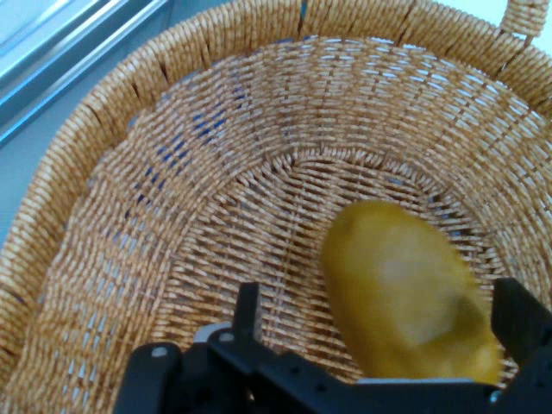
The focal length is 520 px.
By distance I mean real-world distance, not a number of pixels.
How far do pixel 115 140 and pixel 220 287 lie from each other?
0.274 feet

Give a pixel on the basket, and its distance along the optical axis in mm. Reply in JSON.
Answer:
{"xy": [172, 216], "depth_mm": 253}

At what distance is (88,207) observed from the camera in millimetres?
213

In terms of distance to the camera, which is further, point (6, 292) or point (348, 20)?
point (348, 20)

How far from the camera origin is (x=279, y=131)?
27.4cm

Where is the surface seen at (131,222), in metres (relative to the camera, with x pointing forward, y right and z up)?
(0.238, -0.066, -0.007)

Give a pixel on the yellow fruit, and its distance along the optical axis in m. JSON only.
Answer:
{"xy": [405, 293], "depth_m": 0.204}

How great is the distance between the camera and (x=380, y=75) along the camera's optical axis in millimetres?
263

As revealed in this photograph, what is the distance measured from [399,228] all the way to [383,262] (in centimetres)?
1.8

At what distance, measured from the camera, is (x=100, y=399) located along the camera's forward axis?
0.723 ft

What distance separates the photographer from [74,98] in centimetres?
39.0

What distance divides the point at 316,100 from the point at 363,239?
0.089 m

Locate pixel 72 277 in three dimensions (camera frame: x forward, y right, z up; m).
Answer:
(0.212, -0.082, -0.028)

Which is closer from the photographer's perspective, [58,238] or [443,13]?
[58,238]

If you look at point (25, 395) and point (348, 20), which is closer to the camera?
point (25, 395)

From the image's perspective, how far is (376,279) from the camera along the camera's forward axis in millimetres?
208

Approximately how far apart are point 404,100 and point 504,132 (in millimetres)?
51

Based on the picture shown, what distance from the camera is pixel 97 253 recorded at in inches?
8.80

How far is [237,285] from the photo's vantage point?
25.1 centimetres
